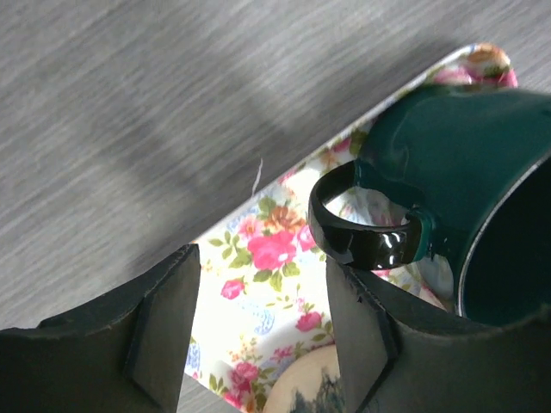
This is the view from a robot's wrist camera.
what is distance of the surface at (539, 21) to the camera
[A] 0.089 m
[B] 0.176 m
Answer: [B] 0.176 m
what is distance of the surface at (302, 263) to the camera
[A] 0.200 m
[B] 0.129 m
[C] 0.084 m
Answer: [A] 0.200 m
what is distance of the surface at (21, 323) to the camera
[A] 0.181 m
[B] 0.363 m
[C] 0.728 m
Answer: [A] 0.181 m
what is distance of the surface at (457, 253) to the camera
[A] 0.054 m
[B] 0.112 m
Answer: [B] 0.112 m
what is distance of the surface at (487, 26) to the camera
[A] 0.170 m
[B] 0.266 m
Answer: [A] 0.170 m
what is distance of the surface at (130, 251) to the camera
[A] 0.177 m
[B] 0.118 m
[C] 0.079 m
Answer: [A] 0.177 m
